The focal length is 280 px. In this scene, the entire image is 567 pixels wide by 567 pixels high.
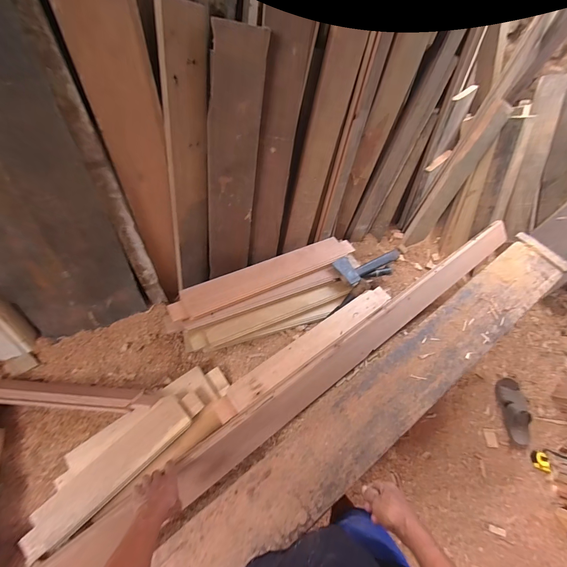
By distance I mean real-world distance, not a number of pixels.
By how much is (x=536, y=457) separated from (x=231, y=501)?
137.7 cm

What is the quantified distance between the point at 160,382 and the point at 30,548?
0.456 metres

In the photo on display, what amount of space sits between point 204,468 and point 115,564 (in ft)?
1.046

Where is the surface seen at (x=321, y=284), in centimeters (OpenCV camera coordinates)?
(13.8, 0.2, 103.3)

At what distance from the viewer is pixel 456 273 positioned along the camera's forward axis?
1159 millimetres

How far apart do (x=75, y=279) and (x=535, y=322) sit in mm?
2025

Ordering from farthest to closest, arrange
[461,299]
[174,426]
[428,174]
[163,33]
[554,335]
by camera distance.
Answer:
[554,335], [428,174], [461,299], [174,426], [163,33]

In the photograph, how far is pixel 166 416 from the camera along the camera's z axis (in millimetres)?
801

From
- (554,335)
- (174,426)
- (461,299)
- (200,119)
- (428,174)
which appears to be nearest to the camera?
(200,119)

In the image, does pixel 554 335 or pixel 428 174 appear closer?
pixel 428 174

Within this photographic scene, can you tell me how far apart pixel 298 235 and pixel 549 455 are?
1.461 m

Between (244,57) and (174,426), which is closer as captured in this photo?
(244,57)

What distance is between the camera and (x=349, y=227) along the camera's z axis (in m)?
1.287

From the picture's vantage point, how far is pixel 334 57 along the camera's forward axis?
0.749 meters

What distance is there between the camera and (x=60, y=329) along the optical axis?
2.752 feet

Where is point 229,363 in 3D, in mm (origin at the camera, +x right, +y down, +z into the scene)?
(-179, 262, 938)

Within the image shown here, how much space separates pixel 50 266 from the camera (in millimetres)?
706

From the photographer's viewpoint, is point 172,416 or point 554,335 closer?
point 172,416

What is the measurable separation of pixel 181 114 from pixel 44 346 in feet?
2.542

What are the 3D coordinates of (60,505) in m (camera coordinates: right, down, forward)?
(-0.578, 0.576, 0.739)

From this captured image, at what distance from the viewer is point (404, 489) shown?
3.891 ft

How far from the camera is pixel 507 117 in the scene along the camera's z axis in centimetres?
119.5

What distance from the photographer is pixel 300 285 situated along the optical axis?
100.0 cm
